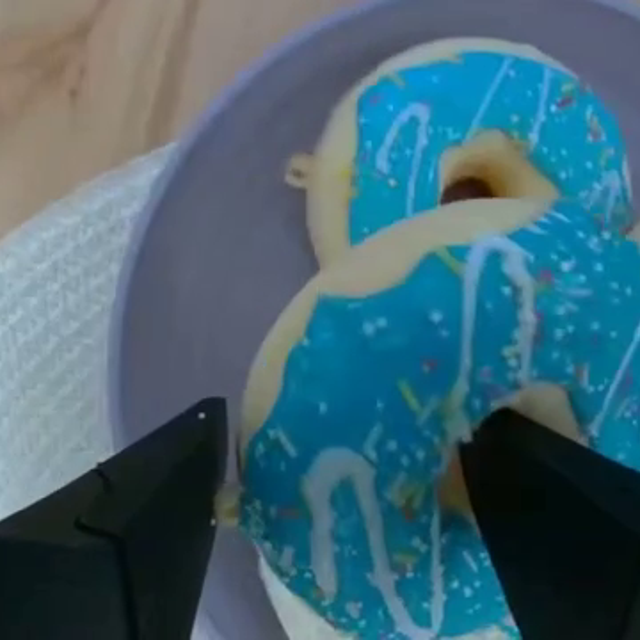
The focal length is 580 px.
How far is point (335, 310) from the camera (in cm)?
9.2
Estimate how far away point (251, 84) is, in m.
0.135
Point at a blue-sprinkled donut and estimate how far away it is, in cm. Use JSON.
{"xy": [447, 319], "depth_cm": 8.8}
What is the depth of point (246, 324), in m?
0.151
